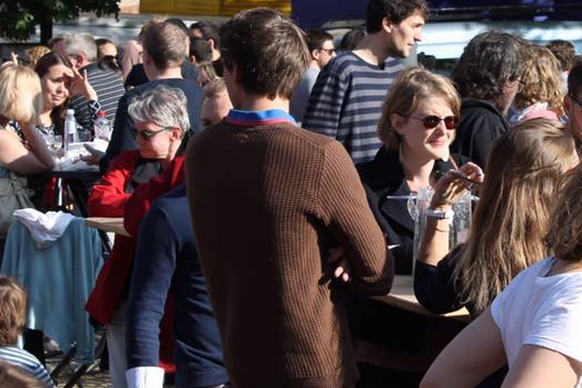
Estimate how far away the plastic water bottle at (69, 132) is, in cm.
817.2
